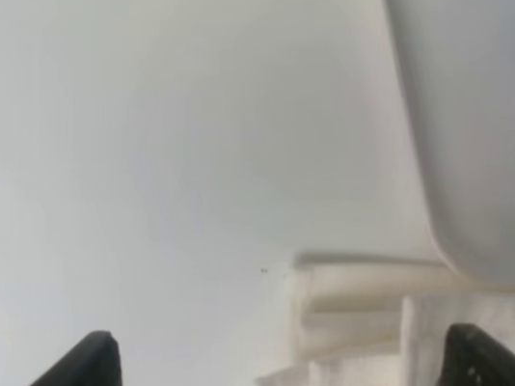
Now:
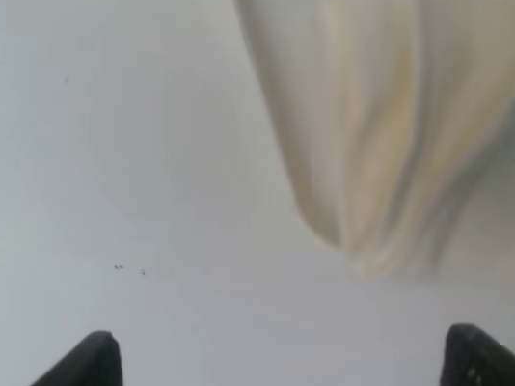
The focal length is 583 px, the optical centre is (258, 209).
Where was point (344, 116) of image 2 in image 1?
[491, 150]
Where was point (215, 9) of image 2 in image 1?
[379, 46]
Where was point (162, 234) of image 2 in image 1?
[307, 245]
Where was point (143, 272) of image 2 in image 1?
[286, 277]
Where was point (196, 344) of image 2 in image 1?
[328, 349]
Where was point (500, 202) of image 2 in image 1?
out of view
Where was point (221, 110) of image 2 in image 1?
[373, 137]
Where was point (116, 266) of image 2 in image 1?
[264, 269]
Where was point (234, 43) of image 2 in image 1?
[393, 78]
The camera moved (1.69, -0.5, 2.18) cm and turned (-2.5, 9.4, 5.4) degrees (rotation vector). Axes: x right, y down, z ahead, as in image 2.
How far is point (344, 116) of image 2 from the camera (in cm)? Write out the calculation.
In image 1: (491, 150)
Lens distortion: small
Corrected for the turn = (491, 150) rotated by (2.5, -9.4, -5.4) degrees = (380, 111)
Shift in x = 380 − 344 = 36 px
Pixels from centre = 380 − 258 = 122 px
Depth = (focal length × move right − pixels from centre × move ahead) / shift = (583 × 1.69 − 122 × 2.18) / 36 = (985.27 − 265.96) / 36 = 719.31 / 36 = 20.0 cm
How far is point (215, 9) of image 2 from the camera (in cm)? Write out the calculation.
In image 1: (379, 46)
Lens distortion: small
Corrected for the turn = (379, 46) rotated by (2.5, -9.4, -5.4) degrees = (266, 15)
Shift in x = 266 − 215 = 51 px
Pixels from centre = 266 − 258 = 8 px
Depth = (focal length × move right − pixels from centre × move ahead) / shift = (583 × 1.69 − 8 × 2.18) / 51 = (985.27 − 17.44) / 51 = 967.83 / 51 = 19.0 cm
